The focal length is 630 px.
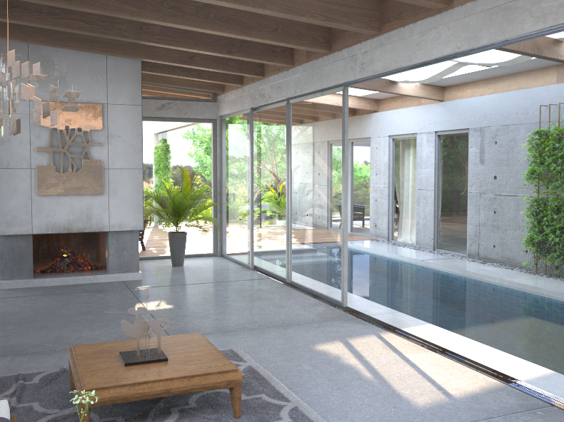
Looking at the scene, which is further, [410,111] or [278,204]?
[410,111]

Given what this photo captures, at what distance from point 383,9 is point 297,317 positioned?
3.53 m

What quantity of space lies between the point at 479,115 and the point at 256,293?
5683 millimetres

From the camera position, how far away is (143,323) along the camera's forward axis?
182 inches

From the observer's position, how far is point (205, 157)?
12.4 meters

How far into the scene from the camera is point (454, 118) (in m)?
12.3

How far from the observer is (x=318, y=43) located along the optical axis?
7.55 metres

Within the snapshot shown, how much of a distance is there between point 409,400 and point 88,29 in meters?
5.72

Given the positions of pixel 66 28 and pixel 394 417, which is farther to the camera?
pixel 66 28

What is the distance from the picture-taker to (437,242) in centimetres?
1303

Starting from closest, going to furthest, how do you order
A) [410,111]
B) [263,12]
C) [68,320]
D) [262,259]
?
[263,12]
[68,320]
[262,259]
[410,111]

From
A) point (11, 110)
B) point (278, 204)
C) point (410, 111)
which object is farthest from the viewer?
point (410, 111)

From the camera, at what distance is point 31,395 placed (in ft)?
16.0

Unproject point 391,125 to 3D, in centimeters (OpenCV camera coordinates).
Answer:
(252, -196, 1445)

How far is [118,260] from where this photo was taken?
990cm

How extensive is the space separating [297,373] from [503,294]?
463 centimetres

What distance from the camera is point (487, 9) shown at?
197 inches

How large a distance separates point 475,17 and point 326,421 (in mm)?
3411

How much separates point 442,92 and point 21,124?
25.9 ft

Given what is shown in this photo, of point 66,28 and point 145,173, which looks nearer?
point 66,28

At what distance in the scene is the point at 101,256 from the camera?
425 inches

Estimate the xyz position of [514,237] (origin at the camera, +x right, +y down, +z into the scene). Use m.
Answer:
(4.03, 0.45, 10.80)

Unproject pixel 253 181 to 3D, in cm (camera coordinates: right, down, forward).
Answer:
(-48, -51, 1090)
